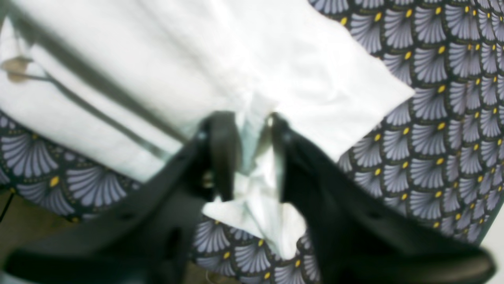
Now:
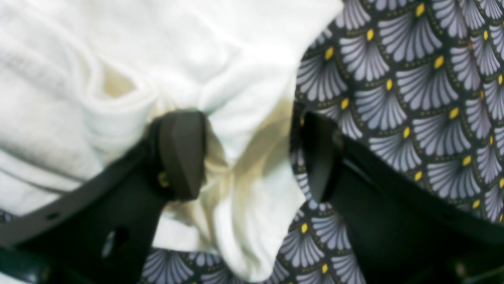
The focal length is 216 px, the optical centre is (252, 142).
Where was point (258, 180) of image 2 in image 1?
hidden
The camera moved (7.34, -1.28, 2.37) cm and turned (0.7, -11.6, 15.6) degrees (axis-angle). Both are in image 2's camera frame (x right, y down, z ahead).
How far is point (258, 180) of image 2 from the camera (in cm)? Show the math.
Same point in image 1: hidden, so can't triangulate
Depth ≈ 11.9 cm
